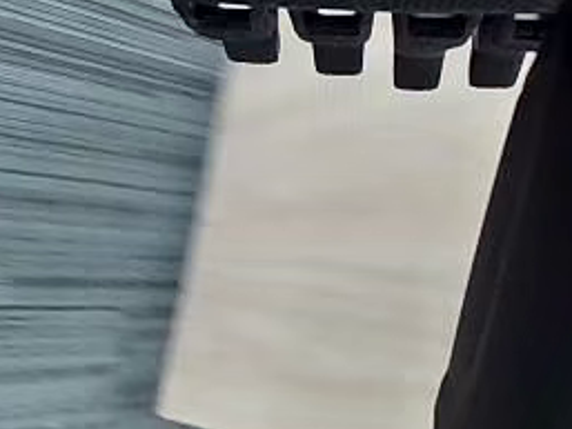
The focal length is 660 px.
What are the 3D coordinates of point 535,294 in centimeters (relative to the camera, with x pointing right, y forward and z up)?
(1.9, 4.8, -0.6)

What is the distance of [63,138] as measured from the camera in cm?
66.1

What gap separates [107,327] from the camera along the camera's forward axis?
68.2 centimetres

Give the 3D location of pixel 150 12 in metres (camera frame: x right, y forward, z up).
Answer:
(-0.142, 0.719, 0.215)

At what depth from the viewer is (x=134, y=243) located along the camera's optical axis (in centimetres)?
70.0

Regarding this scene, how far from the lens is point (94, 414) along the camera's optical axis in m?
0.675

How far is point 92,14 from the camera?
68.1cm

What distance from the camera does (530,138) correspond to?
0.050 m

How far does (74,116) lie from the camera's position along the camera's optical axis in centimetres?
66.8

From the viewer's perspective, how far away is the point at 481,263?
6.0 cm

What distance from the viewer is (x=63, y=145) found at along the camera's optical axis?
2.169ft
